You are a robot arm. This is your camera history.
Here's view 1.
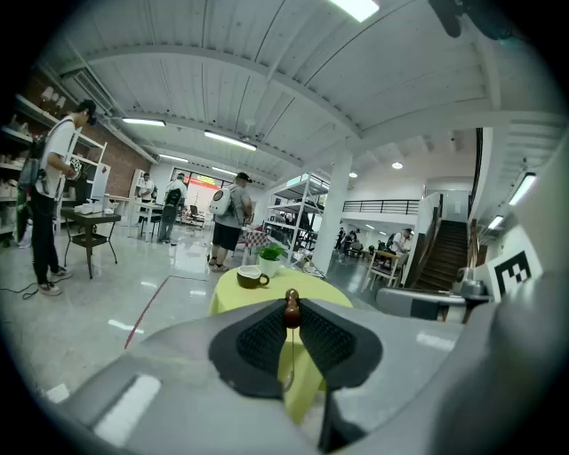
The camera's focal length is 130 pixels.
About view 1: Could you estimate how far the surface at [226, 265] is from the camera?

7.5 ft.

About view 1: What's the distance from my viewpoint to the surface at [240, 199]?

6.3 ft.

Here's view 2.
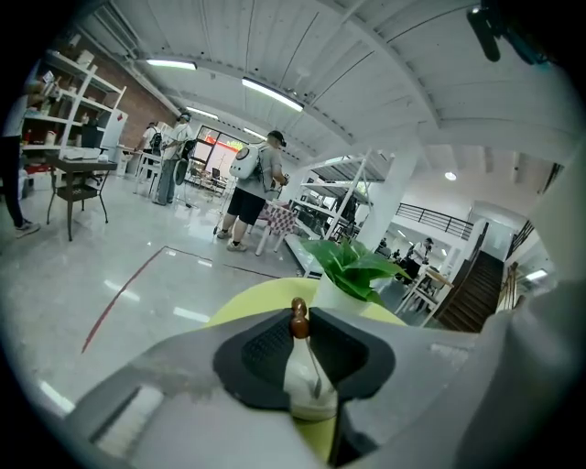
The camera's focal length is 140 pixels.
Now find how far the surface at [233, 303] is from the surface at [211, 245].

5.4 ft.

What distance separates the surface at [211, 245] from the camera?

5.2 ft.

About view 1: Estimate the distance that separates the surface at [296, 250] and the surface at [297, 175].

7.7 ft.

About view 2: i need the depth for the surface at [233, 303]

0.7 ft.

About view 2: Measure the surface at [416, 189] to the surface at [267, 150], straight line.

19.3 ft.

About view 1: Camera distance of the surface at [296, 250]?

7.3 ft.

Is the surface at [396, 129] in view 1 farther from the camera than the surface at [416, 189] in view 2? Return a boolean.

False

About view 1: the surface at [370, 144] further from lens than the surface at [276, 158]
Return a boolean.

False

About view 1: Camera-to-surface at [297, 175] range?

11.9 ft.

